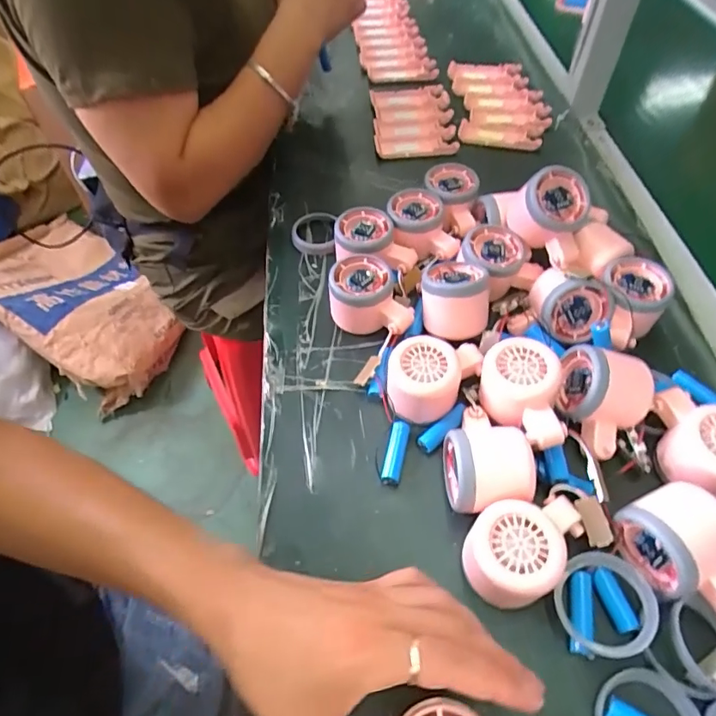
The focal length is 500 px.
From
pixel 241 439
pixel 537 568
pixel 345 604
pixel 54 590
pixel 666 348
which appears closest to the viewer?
pixel 345 604

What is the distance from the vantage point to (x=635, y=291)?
1.405 feet

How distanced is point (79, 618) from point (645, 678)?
42.4 cm

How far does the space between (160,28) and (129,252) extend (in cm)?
31.2

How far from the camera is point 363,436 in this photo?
1.360 feet

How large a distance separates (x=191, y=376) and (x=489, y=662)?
116.0cm

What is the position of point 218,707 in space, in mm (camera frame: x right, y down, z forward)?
(-116, 292, 415)

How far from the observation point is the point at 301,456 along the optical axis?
15.78 inches

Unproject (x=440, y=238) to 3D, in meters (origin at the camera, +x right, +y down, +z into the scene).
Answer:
(0.082, -0.118, 0.489)

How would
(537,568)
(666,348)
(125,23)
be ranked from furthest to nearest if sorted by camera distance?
(125,23)
(666,348)
(537,568)

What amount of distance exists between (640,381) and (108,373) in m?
1.11

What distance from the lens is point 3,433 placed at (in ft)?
1.09

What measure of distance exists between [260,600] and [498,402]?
0.21 m

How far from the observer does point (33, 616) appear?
0.35 m

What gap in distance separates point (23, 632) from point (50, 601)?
1.80 inches

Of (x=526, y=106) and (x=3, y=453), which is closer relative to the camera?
(x=3, y=453)

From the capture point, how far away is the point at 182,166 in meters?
0.45

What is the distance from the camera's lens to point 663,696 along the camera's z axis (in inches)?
11.90

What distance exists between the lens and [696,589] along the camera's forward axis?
0.31 metres

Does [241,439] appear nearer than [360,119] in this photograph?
No

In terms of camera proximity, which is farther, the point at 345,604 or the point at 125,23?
the point at 125,23

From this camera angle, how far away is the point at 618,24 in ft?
1.85

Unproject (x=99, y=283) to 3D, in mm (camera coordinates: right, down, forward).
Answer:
(-682, -196, 1309)
